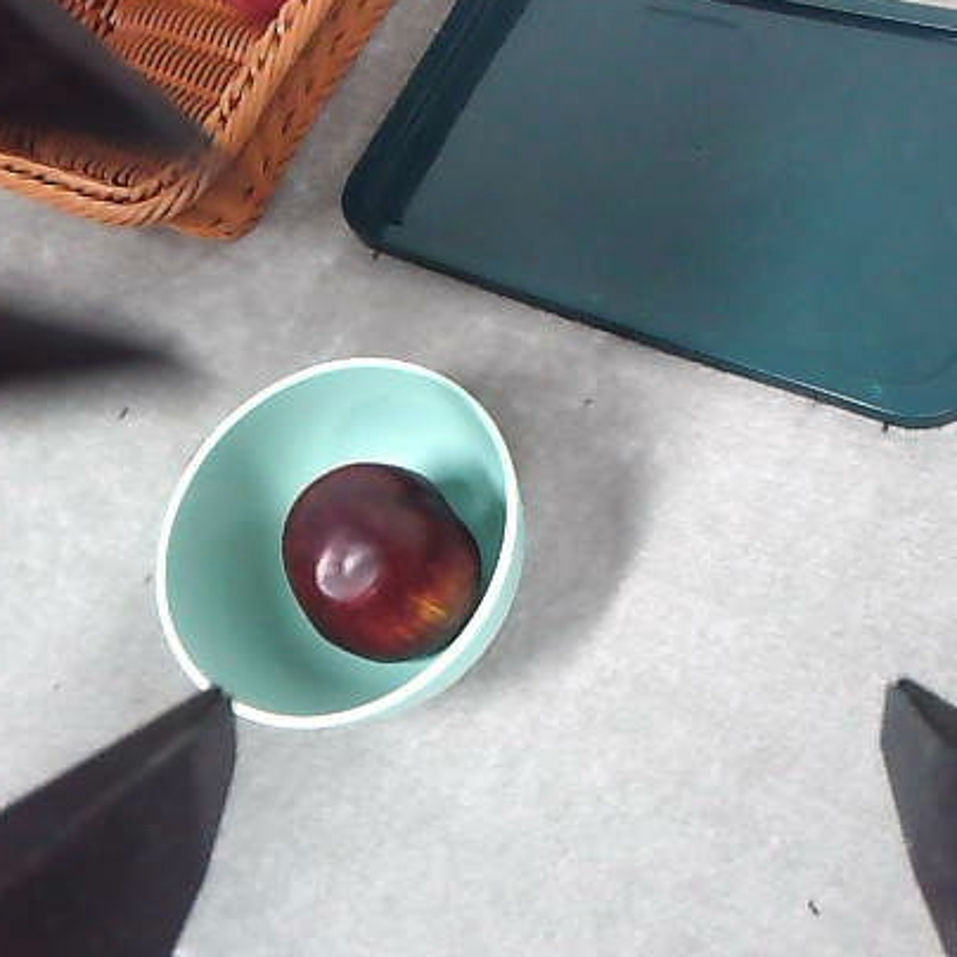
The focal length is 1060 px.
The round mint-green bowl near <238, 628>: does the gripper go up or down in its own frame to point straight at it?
down
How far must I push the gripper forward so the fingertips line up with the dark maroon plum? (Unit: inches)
7.2
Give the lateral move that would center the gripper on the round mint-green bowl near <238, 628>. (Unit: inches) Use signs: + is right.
-4.3
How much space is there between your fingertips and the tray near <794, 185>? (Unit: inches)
12.4
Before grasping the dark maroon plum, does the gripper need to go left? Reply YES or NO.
YES
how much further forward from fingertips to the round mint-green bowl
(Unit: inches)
8.4
